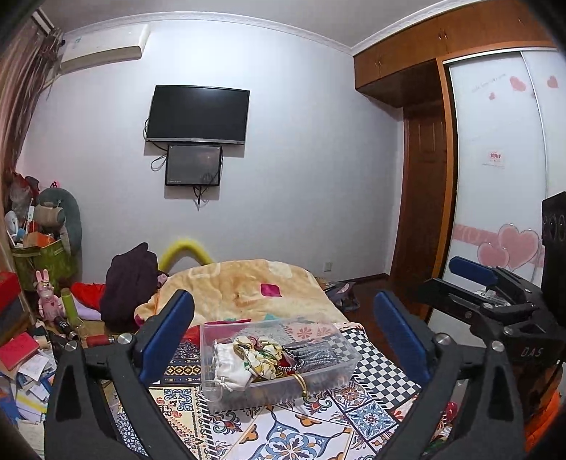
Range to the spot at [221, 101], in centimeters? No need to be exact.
roughly 137 centimeters

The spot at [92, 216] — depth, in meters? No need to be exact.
roughly 1.22 meters

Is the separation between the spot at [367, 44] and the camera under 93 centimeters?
no

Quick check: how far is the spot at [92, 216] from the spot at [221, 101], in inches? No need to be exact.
roughly 51 inches

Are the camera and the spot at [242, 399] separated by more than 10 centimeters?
yes

